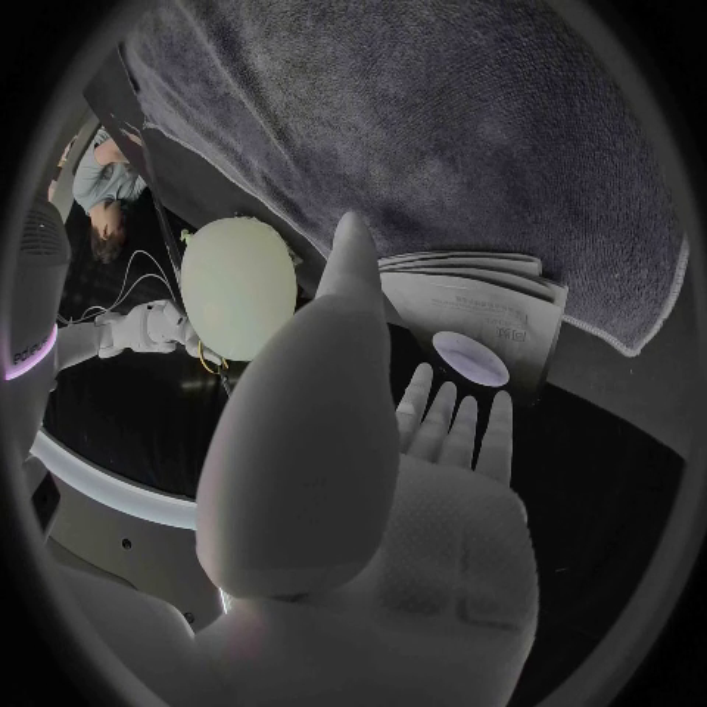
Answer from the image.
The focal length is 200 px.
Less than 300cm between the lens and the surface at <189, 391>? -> Yes.
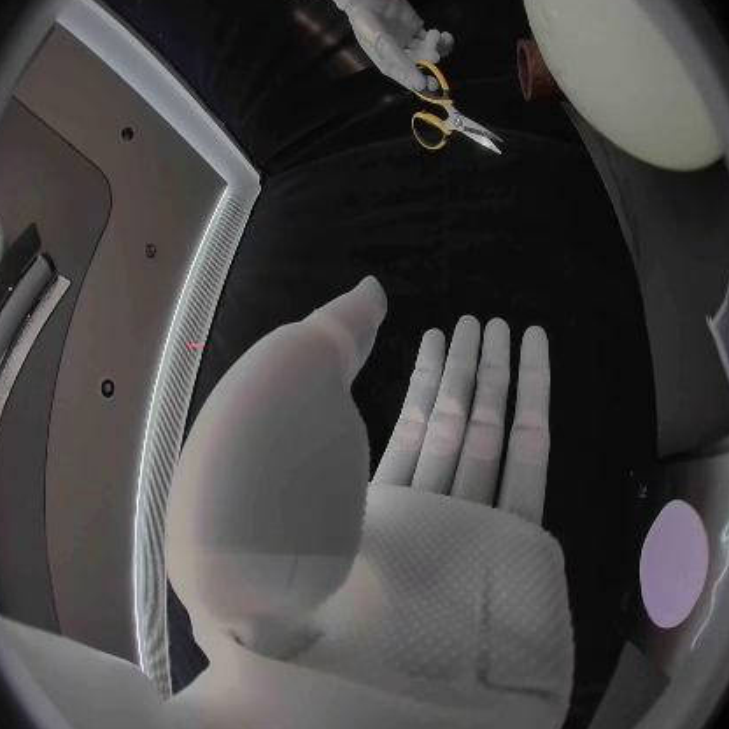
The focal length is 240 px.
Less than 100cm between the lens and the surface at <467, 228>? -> Yes.
